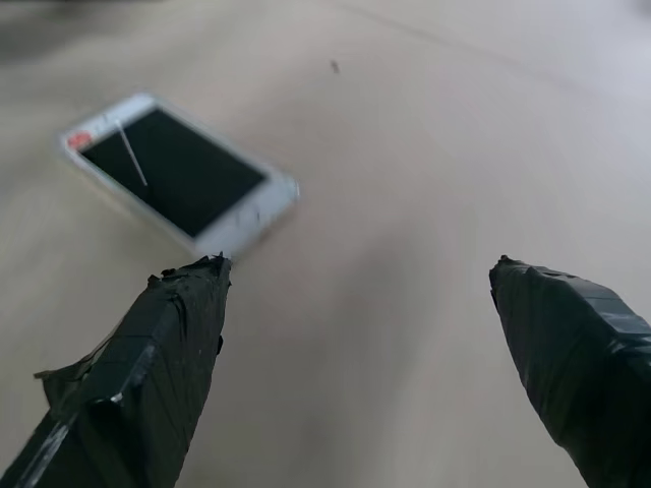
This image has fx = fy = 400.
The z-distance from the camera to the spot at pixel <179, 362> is 70 mm.
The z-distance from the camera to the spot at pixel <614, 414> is 60 mm.
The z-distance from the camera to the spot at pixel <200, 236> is 174 mm.
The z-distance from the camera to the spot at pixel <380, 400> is 136 mm.
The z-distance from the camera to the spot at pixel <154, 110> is 221 mm.
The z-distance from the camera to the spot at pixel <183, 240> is 175 mm.
